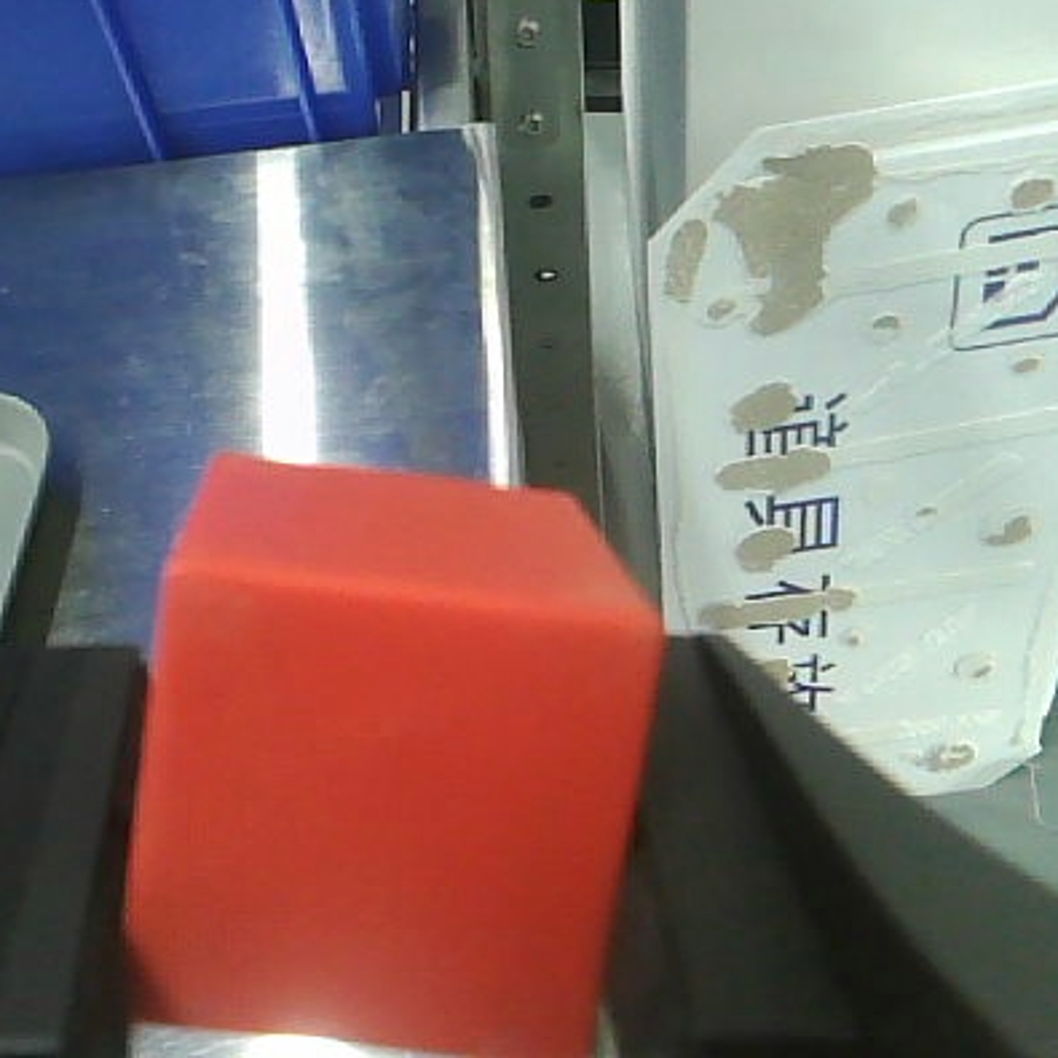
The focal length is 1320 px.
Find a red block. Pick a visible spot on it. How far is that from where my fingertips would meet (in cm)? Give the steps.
Where the fingertips would meet: pixel (355, 693), depth ≈ 12.0 cm
Red block: pixel (403, 689), depth ≈ 9.5 cm
Forward = object depth - fingertip depth = 9.5 - 12.0 = -2.5 cm
Right of the fingertips ≈ 0.3 cm
Down from the fingertips ≈ -0.7 cm
Straight-line distance = √(forward² + right² + down²) = √((-2.5)² + 0.3² + (-0.7)²) = 2.6 cm
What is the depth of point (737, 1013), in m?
0.086
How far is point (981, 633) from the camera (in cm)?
102.8
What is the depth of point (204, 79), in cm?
53.2
